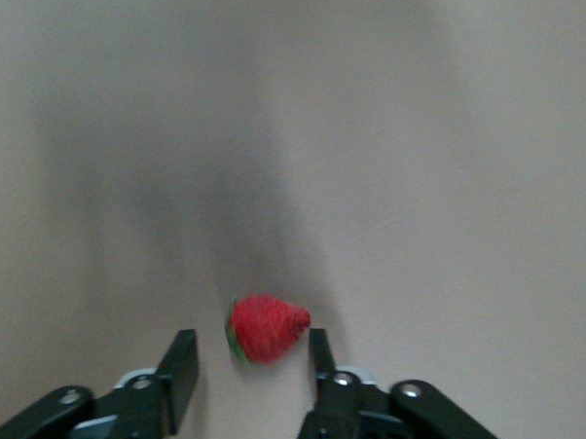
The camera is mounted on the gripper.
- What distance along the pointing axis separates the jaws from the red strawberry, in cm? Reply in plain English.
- Measured along the approach axis, the fingertips are short of the red strawberry by 0.8cm.
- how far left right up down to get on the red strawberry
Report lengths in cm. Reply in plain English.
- Depth aside, aligning with the red strawberry needs a move of 0.6cm right and 1.2cm up.
